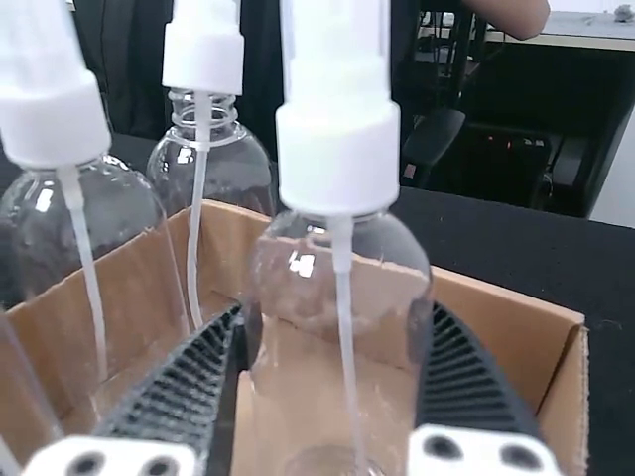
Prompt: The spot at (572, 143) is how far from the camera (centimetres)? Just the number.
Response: 164.1

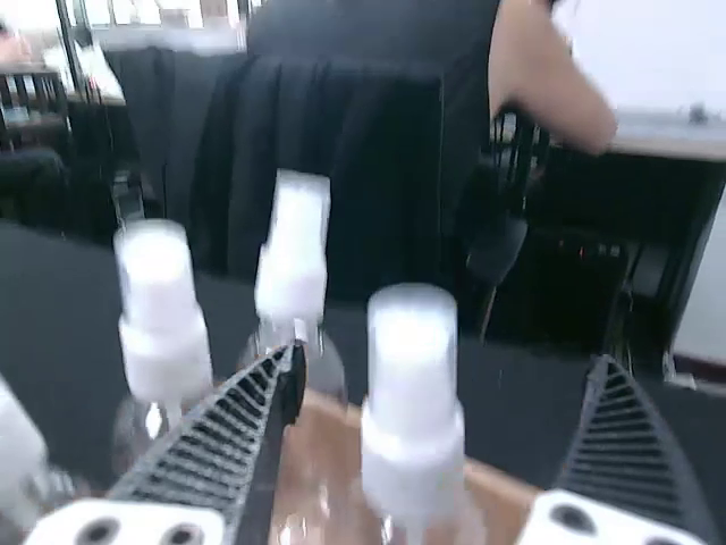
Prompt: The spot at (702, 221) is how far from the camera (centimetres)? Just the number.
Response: 151.8

